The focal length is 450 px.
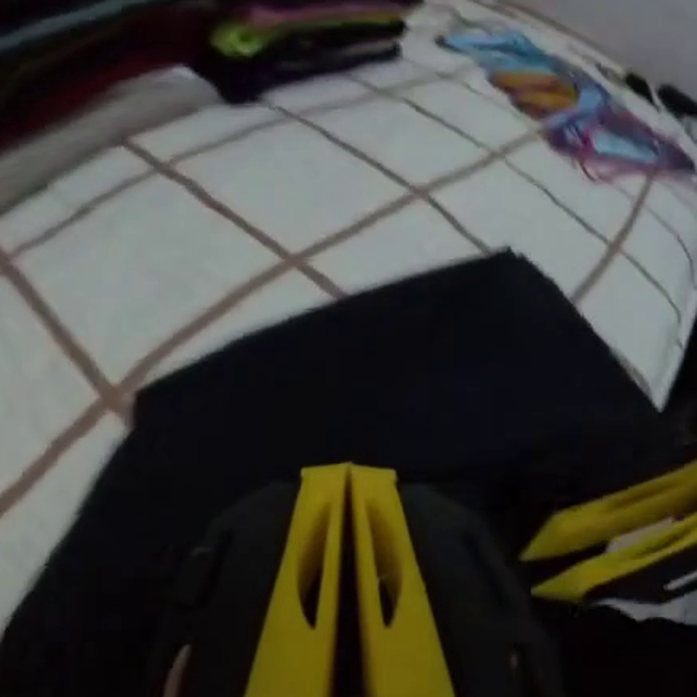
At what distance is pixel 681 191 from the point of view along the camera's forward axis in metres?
0.949

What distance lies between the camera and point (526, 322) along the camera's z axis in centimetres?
47.4

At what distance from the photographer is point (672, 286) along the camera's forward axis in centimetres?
67.8

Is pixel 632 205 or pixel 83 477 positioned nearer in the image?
pixel 83 477

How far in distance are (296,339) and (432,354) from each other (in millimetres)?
127

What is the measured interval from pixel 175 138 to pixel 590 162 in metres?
0.773

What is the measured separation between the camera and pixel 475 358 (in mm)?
431

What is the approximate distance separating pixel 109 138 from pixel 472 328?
557 millimetres

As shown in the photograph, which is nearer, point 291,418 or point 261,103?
point 291,418

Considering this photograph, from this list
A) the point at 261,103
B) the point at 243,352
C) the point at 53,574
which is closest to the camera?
the point at 53,574

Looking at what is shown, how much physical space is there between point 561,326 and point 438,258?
0.164 meters

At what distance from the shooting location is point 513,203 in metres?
0.660

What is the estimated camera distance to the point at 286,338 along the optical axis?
39.9 centimetres

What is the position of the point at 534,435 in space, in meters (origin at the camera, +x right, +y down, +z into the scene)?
(0.174, 0.074, 0.393)

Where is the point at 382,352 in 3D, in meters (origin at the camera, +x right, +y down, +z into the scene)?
(0.031, 0.003, 0.412)

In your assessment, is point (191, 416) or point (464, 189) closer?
point (191, 416)

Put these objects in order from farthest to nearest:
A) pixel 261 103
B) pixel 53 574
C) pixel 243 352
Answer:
pixel 261 103, pixel 243 352, pixel 53 574

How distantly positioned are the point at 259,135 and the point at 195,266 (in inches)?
11.43

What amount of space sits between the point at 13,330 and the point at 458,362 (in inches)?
17.71

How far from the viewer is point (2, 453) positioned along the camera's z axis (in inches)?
12.57

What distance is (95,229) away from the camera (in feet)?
1.602

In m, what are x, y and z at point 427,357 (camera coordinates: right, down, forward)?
(0.074, 0.007, 0.420)

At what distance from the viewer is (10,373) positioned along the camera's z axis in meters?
0.366
